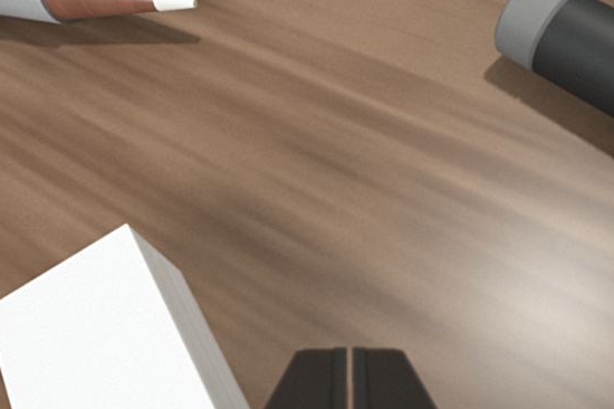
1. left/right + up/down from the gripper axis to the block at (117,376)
Left by 3.5 cm, down by 0.5 cm
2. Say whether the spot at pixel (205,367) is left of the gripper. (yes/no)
Yes
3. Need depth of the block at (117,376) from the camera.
8.6 cm
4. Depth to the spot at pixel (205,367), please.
9.1 cm
